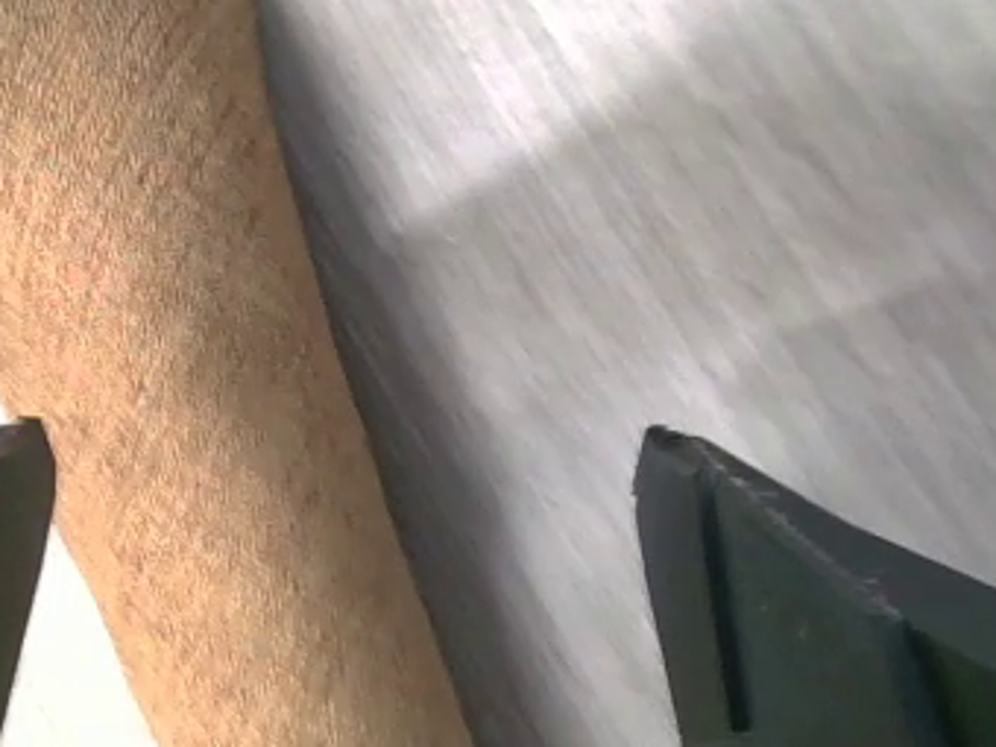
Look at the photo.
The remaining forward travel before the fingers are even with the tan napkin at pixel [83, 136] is fifty-four millimetres.
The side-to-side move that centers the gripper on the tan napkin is forty-one millimetres left.
